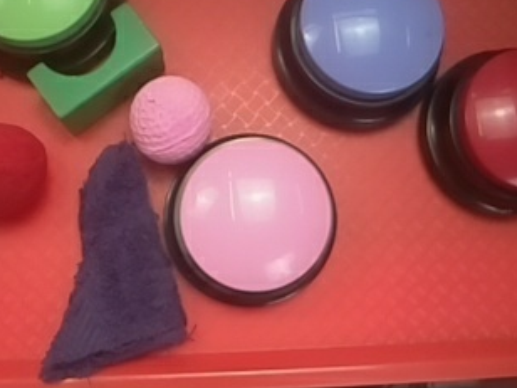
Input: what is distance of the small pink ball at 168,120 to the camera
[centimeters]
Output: 25.6 centimeters, roughly.
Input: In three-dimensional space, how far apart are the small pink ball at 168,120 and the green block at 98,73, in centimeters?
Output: Somewhere around 4.1 centimeters.
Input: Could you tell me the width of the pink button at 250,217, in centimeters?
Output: 8.0 centimeters, roughly.
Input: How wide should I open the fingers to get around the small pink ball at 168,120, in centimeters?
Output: About 3.8 centimeters.
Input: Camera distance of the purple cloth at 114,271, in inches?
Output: The camera is 10.9 inches from the purple cloth at 114,271.
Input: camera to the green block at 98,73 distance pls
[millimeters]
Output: Estimated at 259 millimeters.
